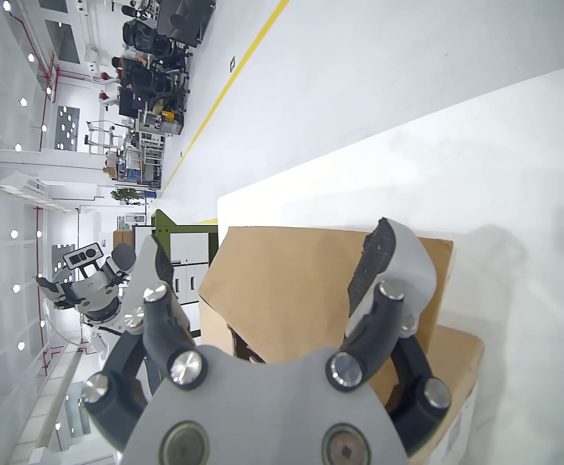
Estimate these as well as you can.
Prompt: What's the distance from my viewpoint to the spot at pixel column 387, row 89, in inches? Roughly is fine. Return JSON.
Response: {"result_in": 32}

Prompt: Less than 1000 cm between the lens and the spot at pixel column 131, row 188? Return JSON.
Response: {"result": true}

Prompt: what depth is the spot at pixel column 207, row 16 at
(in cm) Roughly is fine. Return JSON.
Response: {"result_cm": 260}

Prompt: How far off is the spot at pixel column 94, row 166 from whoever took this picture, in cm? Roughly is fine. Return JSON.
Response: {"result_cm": 504}

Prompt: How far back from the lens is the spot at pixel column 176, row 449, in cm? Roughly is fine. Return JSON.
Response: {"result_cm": 4}

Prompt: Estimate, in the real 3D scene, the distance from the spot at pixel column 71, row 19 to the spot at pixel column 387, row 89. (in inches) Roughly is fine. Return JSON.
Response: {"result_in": 275}

